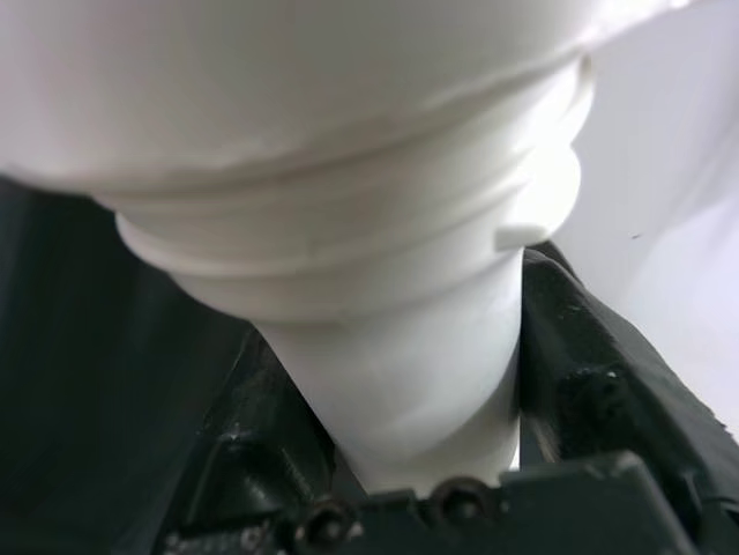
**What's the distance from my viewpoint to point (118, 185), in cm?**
Depth: 5.6 cm.

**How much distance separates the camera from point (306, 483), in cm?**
Close to 6.3 cm.

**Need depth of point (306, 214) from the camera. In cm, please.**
5.9 cm.

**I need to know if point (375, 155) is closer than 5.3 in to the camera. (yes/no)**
yes

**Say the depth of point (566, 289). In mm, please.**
Depth: 69 mm.

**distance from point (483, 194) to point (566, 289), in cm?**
About 2.0 cm.

